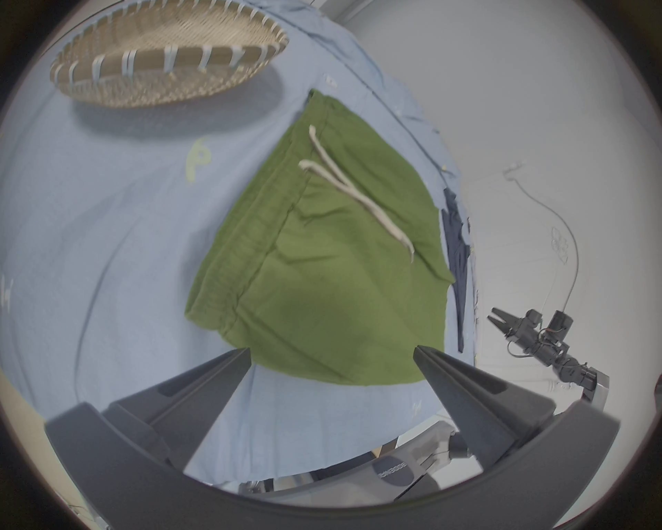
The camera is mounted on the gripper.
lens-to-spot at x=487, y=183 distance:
97 centimeters
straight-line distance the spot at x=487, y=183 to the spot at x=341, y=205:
147 centimeters
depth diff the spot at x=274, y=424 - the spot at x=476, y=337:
-60 centimeters
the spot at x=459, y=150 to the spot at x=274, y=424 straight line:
216 centimeters
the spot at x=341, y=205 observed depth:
19 centimeters
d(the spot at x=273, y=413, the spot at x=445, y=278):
46 centimeters
